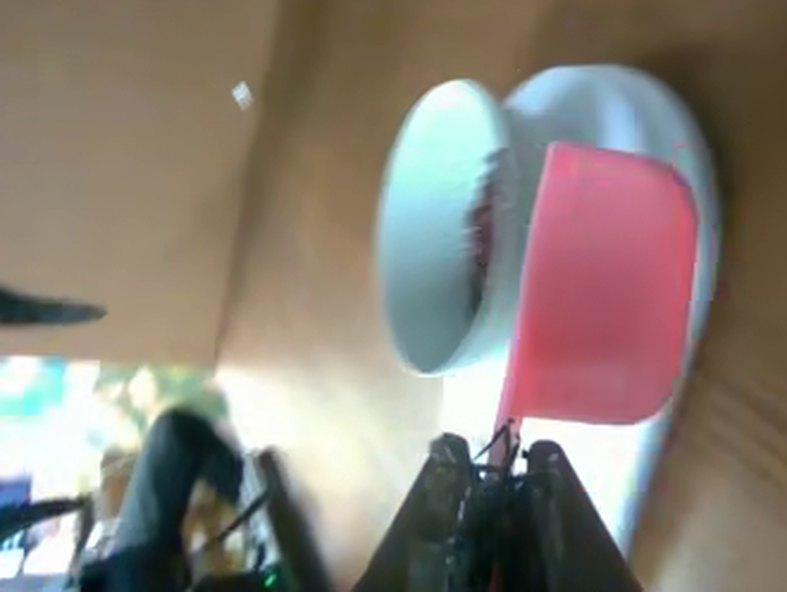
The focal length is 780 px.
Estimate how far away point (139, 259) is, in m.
1.054
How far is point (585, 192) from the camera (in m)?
0.122
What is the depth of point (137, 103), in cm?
100.4
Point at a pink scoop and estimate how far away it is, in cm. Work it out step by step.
Pixel: (590, 282)
Edge pixels: (586, 421), (631, 155)
Apparent span = √((631 - 586)² + (421 - 155)²) = 270 px
Real span ≈ 4.2 cm
Depth = focal length × real span / apparent span = 780 × 4.2 / 270 = 12.1 cm
